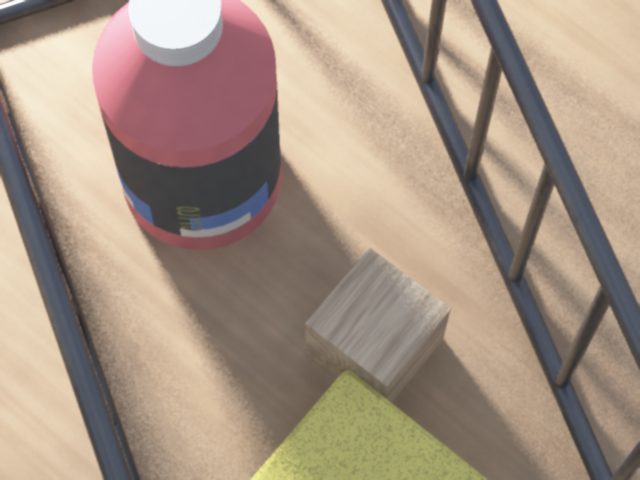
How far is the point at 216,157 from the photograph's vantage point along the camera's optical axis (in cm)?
60.2

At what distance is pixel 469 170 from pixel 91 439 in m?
0.217

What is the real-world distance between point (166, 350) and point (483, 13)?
191 millimetres

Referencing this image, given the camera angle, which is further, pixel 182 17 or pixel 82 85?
pixel 82 85

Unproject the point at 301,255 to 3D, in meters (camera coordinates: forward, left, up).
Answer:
(0.685, 0.007, -0.006)

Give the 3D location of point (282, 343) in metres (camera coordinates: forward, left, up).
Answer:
(0.672, 0.015, -0.040)

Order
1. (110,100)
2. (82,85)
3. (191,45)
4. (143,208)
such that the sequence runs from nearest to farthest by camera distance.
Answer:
(191,45), (110,100), (143,208), (82,85)

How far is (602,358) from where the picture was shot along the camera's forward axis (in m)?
0.670

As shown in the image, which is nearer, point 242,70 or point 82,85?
point 242,70

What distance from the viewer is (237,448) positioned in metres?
0.657

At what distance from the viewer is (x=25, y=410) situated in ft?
2.173

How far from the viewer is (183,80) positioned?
57.6cm

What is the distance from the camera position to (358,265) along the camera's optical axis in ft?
2.108

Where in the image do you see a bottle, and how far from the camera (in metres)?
(191, 117), 0.584 metres

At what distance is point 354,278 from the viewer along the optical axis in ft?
2.102

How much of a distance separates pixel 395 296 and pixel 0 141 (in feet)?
0.536

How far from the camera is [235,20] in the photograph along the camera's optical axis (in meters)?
0.590

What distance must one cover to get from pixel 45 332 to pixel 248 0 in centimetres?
16.5
